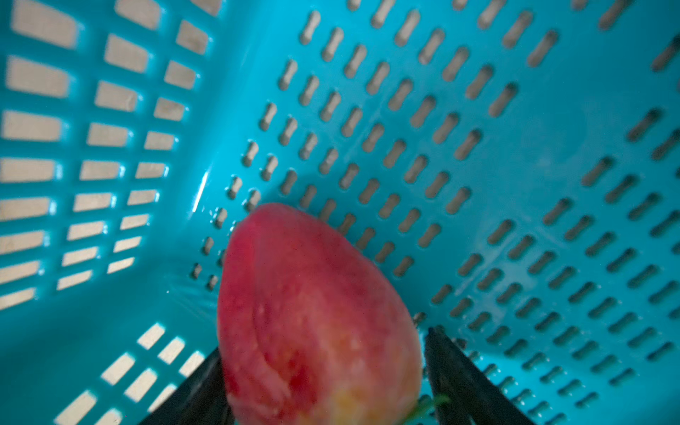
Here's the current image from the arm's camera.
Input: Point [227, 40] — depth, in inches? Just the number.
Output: 3.1
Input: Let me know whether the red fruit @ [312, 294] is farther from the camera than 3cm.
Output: Yes
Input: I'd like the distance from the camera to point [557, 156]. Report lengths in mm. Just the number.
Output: 77
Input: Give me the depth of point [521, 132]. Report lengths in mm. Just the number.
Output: 77
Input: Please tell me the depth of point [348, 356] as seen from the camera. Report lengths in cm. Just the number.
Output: 6.1
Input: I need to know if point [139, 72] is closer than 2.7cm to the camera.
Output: No
